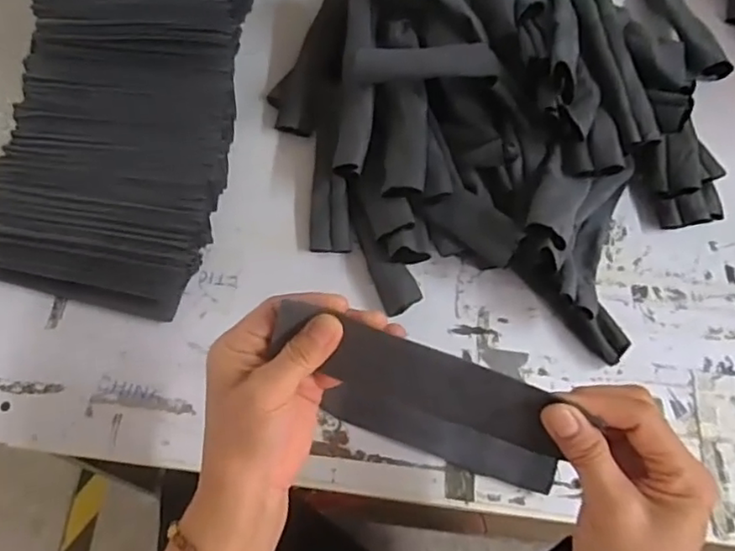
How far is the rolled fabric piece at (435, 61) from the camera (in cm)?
54.0
